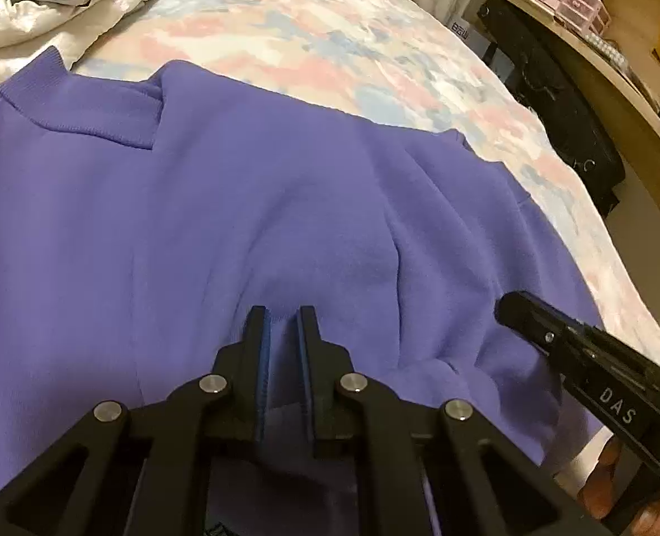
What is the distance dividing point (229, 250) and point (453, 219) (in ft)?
0.425

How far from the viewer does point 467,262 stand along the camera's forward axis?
0.184 metres

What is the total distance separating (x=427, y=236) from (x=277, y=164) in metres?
0.093

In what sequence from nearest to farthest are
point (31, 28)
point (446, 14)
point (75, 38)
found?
point (31, 28), point (75, 38), point (446, 14)

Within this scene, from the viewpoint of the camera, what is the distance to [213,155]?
0.166 metres

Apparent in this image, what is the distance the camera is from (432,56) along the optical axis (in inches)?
22.10

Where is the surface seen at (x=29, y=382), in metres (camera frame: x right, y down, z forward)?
(-0.115, 0.051, 0.091)

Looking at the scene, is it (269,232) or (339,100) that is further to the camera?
(339,100)

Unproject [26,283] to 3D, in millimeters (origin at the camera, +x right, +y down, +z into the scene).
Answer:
(-132, 12, 107)

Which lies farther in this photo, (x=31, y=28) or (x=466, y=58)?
(x=466, y=58)

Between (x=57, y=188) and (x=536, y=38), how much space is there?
4.979ft

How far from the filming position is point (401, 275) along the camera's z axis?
0.567ft

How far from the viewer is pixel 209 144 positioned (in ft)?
0.552

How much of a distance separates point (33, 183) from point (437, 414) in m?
0.205

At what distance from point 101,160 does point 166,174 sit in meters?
0.041

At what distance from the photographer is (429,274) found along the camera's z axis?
6.97 inches

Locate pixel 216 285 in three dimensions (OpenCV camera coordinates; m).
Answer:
(-0.046, 0.008, 0.136)

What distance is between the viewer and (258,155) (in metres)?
0.174

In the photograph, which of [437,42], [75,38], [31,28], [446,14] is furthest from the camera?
[446,14]

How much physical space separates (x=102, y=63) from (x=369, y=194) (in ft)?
0.928

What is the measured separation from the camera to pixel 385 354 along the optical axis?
0.149 m

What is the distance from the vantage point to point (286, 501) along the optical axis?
0.338 ft

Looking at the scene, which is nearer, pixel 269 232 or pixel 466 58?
pixel 269 232
